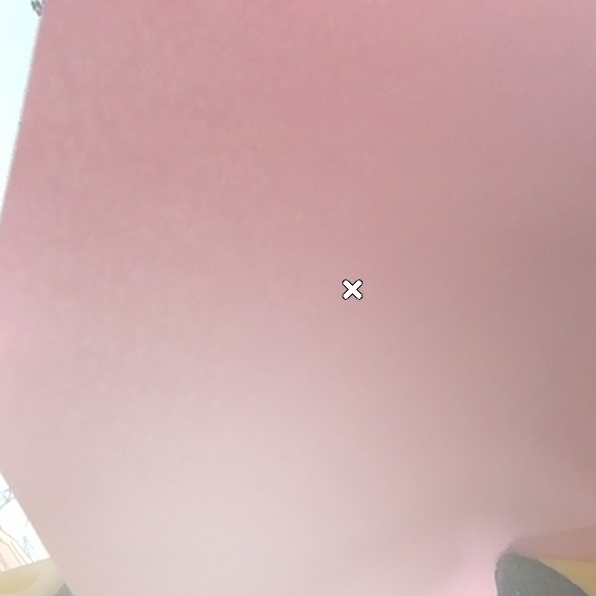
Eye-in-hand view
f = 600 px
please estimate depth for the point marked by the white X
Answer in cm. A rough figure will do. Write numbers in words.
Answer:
eight centimetres
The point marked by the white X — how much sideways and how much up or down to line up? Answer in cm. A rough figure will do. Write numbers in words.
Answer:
right: zero centimetres / up: five centimetres
